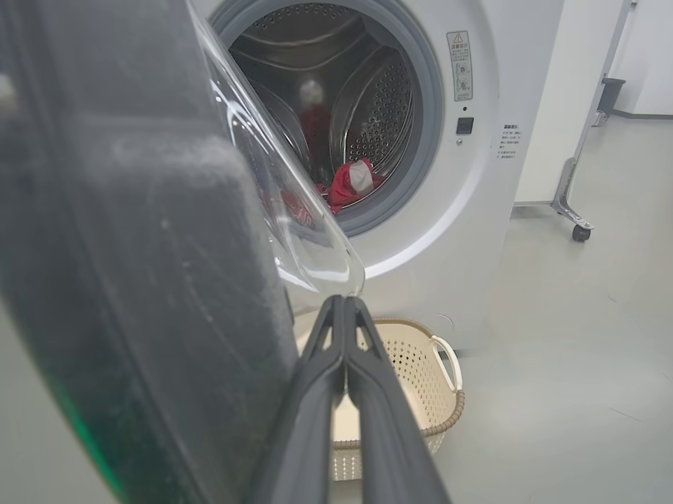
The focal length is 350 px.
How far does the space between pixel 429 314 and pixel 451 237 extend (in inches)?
6.10

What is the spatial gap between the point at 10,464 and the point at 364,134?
843mm

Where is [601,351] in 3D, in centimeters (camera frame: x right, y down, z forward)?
(53.9, 20.3, 69.0)

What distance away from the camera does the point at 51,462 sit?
51.1 centimetres

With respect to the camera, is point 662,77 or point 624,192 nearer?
point 624,192

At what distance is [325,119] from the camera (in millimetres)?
727

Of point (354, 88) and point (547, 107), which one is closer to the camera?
point (354, 88)

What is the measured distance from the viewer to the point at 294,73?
0.664m

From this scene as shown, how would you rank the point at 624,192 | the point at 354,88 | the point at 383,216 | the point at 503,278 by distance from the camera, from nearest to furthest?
the point at 383,216
the point at 354,88
the point at 503,278
the point at 624,192

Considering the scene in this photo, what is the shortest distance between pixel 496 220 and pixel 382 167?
18.9 cm

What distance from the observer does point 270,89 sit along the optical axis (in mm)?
699

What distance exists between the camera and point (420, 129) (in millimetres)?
442

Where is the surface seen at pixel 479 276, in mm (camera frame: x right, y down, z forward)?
(233, 40, 561)

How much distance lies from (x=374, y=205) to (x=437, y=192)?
9.1cm

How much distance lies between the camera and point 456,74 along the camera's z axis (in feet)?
1.325

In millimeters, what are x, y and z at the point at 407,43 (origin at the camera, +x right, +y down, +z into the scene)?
(80, -234, 377)

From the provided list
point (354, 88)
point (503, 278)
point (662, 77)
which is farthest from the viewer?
point (662, 77)

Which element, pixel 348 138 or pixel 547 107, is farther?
pixel 547 107

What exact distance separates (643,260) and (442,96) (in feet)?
3.160

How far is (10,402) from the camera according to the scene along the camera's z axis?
0.596m

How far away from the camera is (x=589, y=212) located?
123.3 cm

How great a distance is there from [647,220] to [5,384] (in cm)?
185.0

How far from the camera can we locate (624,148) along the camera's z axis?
6.392 feet
